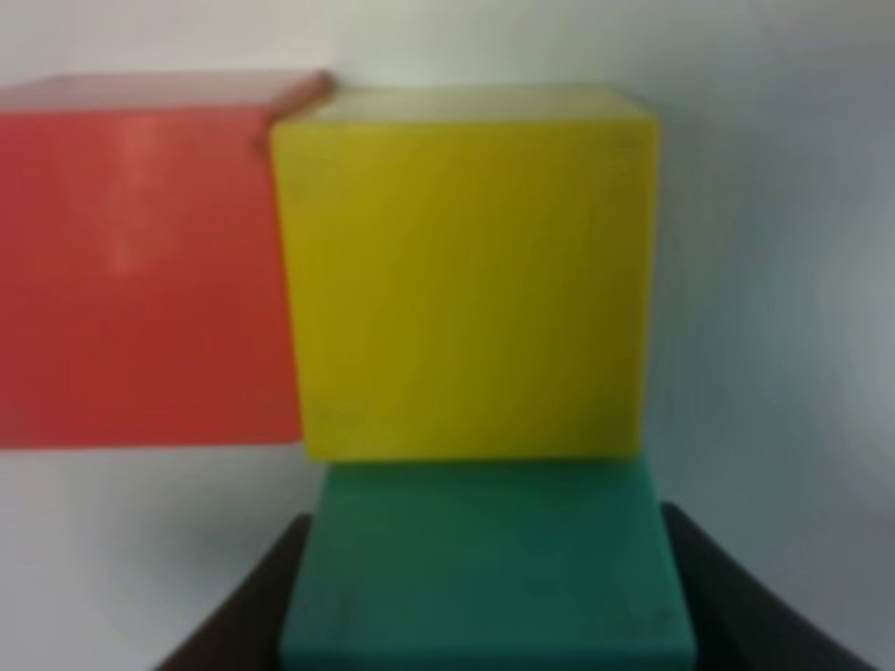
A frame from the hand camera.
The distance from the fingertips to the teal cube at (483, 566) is two centimetres.
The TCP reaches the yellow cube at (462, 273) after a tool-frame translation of zero centimetres left, four centimetres up and one centimetre back.
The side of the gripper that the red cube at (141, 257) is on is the left.
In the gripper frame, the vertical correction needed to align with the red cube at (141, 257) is four centimetres up.
